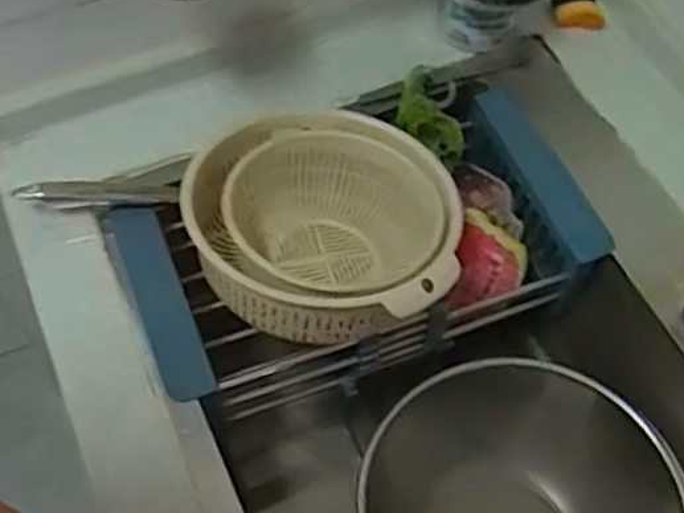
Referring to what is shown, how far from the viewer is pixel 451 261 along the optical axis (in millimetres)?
583

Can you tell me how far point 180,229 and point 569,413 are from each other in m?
0.380

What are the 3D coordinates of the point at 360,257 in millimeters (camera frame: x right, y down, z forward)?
(15, 1, 674)

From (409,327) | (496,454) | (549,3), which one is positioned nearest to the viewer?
(409,327)

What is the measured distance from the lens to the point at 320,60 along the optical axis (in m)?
0.791

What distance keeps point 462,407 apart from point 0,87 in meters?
0.476

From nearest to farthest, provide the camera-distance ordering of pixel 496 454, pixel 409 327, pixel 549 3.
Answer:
pixel 409 327 → pixel 496 454 → pixel 549 3

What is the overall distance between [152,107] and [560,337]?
42.7 centimetres

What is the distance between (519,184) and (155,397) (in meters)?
0.373

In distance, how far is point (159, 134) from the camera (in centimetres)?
75.1

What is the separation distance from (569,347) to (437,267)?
22.4cm

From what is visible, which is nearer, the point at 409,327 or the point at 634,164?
the point at 409,327

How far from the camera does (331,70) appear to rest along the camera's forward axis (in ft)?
2.615

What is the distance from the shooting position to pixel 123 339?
616mm

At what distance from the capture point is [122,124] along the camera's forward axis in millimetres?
735

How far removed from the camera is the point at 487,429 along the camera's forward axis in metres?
0.706

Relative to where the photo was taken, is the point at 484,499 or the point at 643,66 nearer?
the point at 484,499

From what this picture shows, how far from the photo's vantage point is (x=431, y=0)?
0.802 metres

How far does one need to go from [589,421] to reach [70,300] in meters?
0.443

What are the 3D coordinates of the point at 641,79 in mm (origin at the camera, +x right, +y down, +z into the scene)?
(292, -171, 811)

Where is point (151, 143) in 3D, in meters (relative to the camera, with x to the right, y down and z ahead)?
(-0.177, -0.105, 0.753)

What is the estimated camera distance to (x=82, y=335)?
618mm

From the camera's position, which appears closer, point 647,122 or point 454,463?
point 454,463
